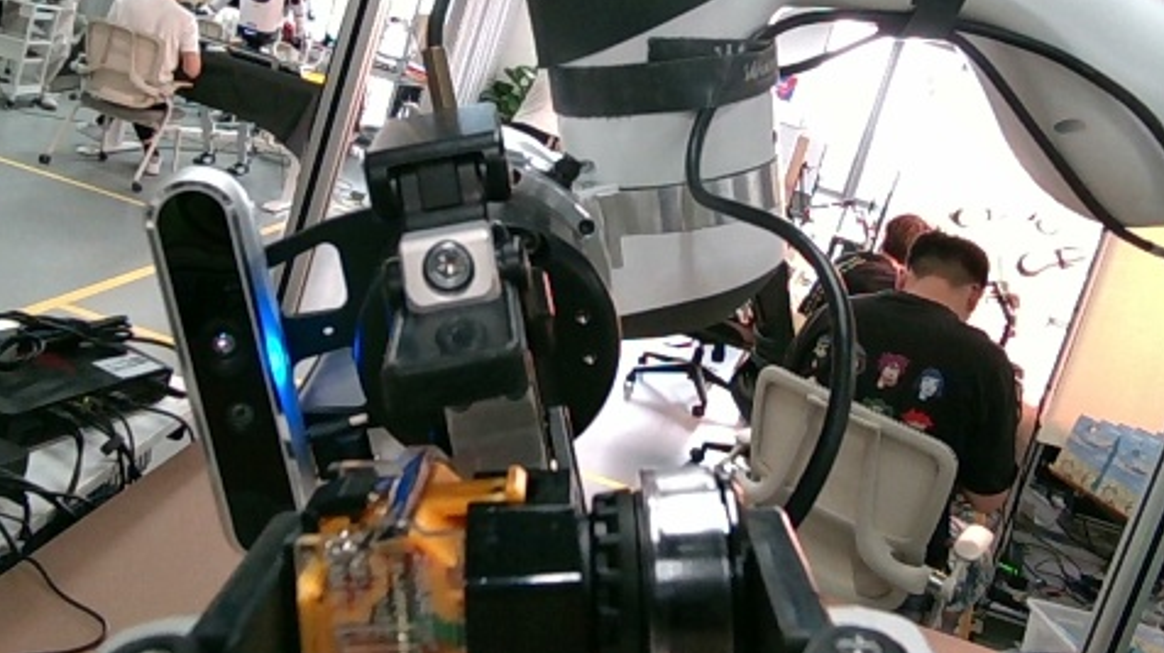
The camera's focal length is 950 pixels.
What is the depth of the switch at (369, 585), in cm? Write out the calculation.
Physical size ≈ 2.5 cm
Edge pixels: (294, 564), (463, 613)
Apparent size = sqrt((463 - 294)^2 + (613 - 564)^2) = 176 px
Distance from the camera = focal length * physical size / apparent size = 950 * 2.5 / 176 = 13.5 cm
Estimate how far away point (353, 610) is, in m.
0.129
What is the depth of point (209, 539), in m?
0.973
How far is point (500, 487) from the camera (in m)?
0.145
